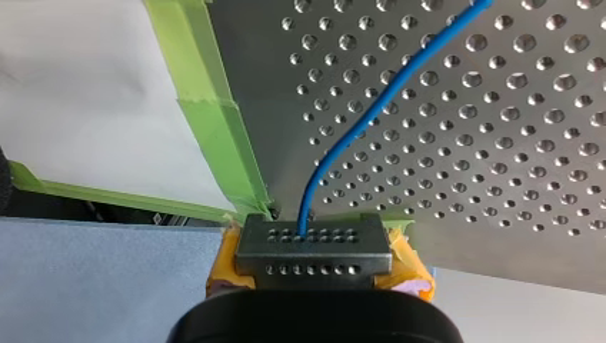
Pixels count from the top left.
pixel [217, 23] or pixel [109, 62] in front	pixel [217, 23]
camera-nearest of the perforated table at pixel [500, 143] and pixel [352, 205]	perforated table at pixel [500, 143]
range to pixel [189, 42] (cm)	25.2
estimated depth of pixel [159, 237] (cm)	42.6
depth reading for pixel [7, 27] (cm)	30.2
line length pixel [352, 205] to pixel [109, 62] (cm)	19.6
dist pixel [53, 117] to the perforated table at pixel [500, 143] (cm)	34.5
